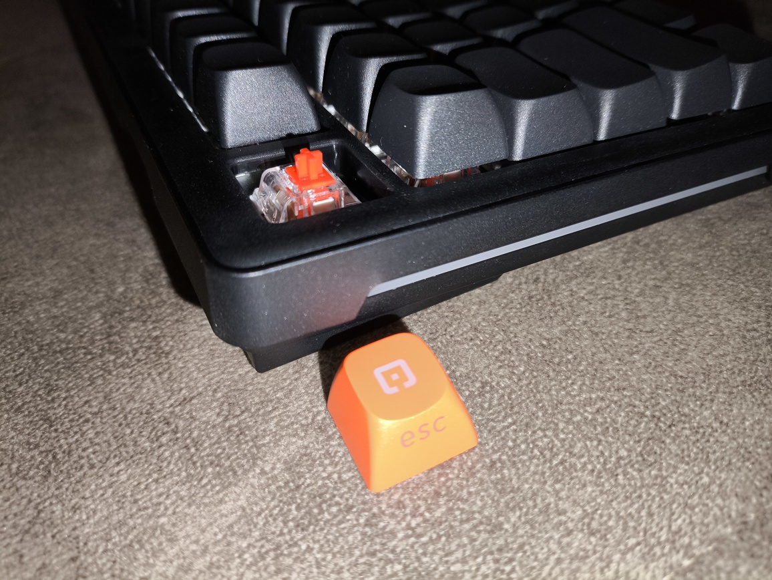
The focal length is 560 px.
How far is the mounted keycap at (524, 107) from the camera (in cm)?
10.4
